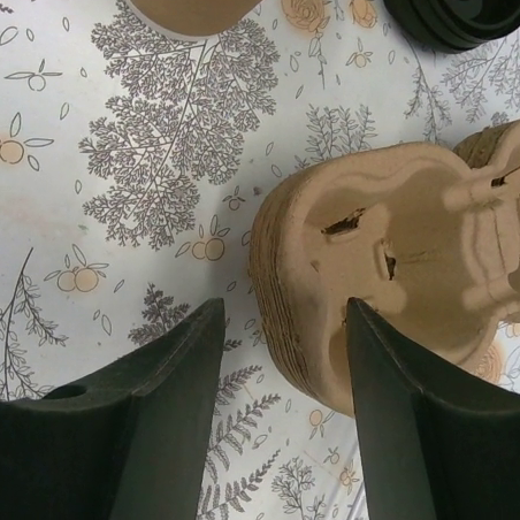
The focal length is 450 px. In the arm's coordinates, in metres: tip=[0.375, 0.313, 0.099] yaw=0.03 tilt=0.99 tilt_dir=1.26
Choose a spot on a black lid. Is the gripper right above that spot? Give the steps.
Black lid: pixel (455, 9)
Going straight down, the gripper lands at: (210, 294)
Gap right in the image ≈ 0.125 m
Gap up in the image ≈ 0.154 m
Image right, in the arm's axes = (cos(yaw), sin(yaw)) = (cos(0.03), sin(0.03)) = (1.000, 0.030)
Image up, in the arm's axes = (-sin(yaw), cos(yaw)) = (-0.030, 1.000)
Move = gap right * image right + gap up * image up = 0.125 * (1.000, 0.030) + 0.154 * (-0.030, 1.000) = (0.120, 0.158) m
Target = tip + move = (0.375, 0.313) + (0.120, 0.158) = (0.495, 0.471) m
Distance to move = sqrt(0.120^2 + 0.158^2) = 0.198 m
Lined up (within 0.02 m)? 0.198 >= 0.02, so no
